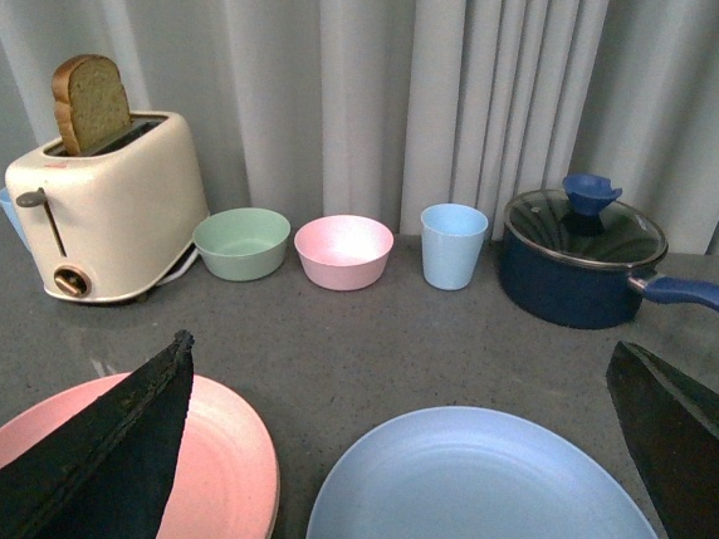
> Determine the vertical component, in the gripper camera image, of the light blue plate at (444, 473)'s offset from the gripper's pointing line. A rough figure will do.
down: 27 cm
> Looking at this frame, how far are the fingertips from the dark pot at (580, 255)? A rough figure will do.
44 cm
> For alignment with the light blue plate, what lateral step should the arm take? A rough figure will do.
right: 6 cm
